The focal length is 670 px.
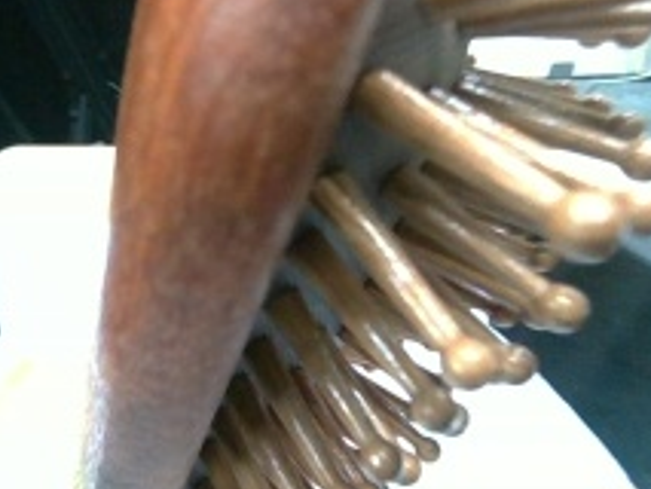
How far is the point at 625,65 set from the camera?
154.5 centimetres

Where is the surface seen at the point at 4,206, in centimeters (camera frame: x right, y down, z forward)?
(-23.4, -2.8, 45.3)

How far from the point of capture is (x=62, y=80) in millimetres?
1260

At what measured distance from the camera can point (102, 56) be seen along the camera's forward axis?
1.279 meters

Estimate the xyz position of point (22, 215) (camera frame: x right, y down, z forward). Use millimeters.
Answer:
(-212, -20, 438)

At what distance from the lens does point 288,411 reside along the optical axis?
82mm

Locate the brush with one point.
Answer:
(239, 90)

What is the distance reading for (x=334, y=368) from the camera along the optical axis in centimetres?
7.9

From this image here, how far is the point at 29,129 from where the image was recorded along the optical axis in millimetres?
1229

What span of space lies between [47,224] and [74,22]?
936 millimetres

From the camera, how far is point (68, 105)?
50.73 inches

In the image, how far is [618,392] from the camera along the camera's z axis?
101mm
